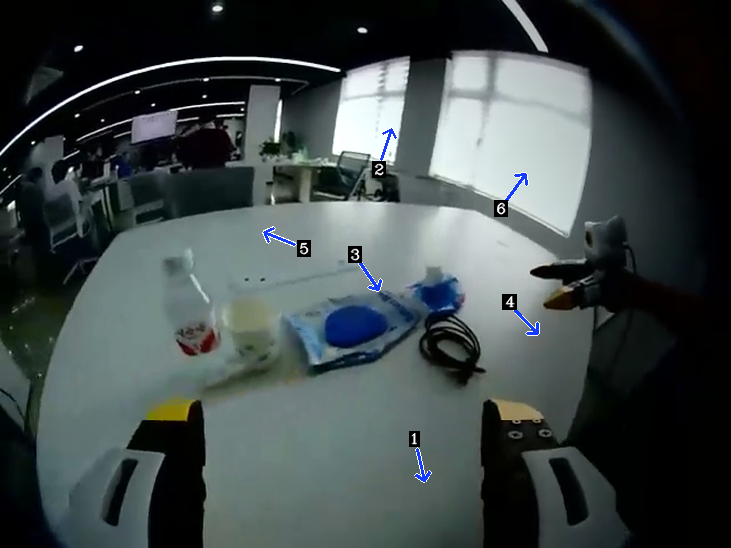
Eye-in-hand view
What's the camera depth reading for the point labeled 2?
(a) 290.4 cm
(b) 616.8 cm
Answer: a
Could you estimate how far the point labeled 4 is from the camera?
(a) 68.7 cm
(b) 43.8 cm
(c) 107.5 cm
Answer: b
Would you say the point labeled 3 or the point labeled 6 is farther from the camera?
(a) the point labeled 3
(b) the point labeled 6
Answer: b
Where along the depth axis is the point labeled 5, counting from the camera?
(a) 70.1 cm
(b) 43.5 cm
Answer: a
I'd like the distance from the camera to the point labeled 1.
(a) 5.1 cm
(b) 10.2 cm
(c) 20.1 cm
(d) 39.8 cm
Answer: c
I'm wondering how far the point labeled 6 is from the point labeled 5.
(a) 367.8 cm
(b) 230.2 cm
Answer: b
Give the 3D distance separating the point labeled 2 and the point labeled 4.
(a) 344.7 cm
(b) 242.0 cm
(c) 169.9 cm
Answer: a
